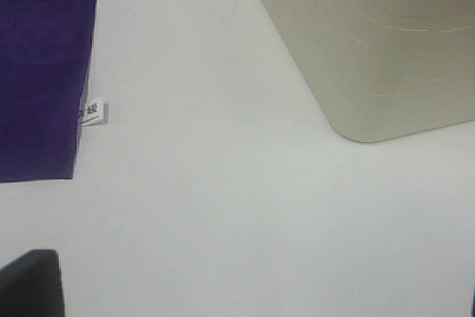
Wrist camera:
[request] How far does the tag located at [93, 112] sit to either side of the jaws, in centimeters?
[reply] 13.7 centimeters to the left
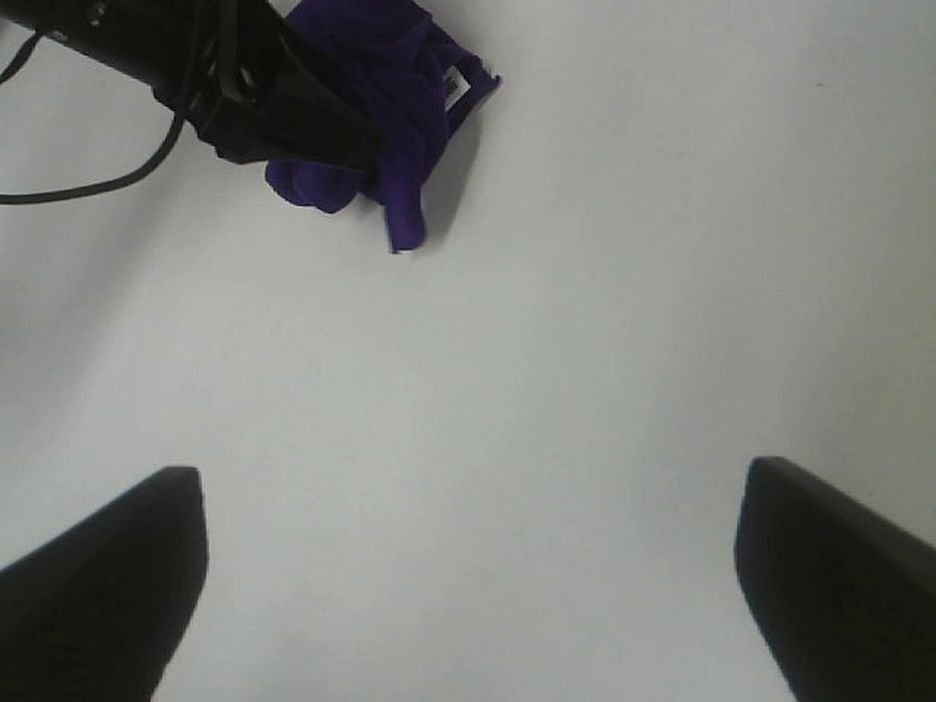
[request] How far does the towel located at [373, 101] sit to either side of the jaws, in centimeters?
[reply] 4.7 centimeters to the left
